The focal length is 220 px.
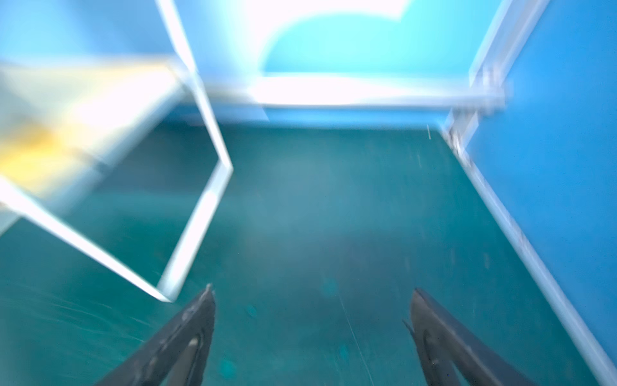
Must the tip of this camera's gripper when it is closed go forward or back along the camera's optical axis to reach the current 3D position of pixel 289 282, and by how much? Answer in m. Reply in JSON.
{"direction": "forward", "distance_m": 0.164}

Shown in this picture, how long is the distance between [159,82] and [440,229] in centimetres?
39.2

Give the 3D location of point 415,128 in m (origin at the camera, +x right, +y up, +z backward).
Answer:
(0.242, 0.111, -0.483)

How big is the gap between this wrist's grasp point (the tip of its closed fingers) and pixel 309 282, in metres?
0.175

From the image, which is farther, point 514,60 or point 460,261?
point 514,60

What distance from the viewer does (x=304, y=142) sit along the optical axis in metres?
0.445

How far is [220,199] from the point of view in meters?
0.343

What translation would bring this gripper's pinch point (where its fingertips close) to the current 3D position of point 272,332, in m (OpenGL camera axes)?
(-0.038, -0.095, -0.131)

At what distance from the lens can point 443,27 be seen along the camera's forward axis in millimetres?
360

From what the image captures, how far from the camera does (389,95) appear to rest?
1.328ft

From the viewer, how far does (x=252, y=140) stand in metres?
0.452

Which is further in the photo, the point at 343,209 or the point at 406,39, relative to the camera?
the point at 406,39

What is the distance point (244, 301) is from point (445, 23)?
0.488m

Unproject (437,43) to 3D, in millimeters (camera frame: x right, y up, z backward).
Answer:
(225, 224, -374)

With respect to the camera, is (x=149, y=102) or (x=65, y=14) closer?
(x=149, y=102)

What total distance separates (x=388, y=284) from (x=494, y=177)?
27.5 centimetres

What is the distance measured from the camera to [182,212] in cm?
32.7

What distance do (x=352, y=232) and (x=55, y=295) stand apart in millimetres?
362

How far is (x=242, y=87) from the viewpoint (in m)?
0.431

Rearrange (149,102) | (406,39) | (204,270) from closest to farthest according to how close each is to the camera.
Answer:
(149,102) → (204,270) → (406,39)

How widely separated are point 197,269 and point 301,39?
380mm

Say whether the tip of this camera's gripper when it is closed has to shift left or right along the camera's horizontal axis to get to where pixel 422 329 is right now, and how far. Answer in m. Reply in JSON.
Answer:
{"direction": "right", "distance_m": 0.045}

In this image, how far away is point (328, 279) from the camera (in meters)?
0.262

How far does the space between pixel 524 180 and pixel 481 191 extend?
0.055 m

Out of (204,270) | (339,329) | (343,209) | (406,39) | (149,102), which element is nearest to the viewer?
(149,102)

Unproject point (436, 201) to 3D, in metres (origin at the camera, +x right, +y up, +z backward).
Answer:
(0.206, -0.029, -0.345)

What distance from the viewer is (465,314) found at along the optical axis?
0.237 m
